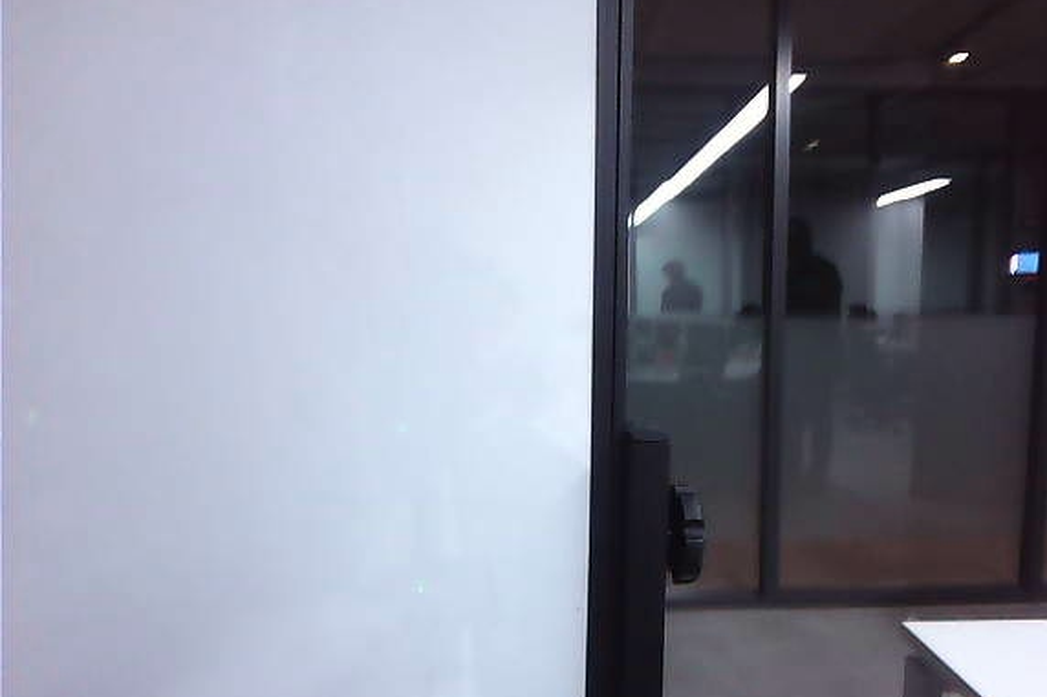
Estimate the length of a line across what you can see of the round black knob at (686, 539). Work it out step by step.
Physical size ~ 5.0 cm
Endpoints: (685, 584), (688, 486)
Size in the image = sqrt((688 - 685)**2 + (584 - 486)**2) = 98 px
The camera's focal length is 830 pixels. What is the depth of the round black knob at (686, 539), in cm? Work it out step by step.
Depth = focal length * physical size / size in the image = 830 * 5.0 / 98 = 42.3 cm
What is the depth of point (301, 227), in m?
0.377
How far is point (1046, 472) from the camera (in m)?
2.658
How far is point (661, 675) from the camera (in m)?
0.420
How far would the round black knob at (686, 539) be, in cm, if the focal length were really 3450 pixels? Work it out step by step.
Depth = focal length * physical size / size in the image = 3450 * 5.0 / 98 = 176.0 cm
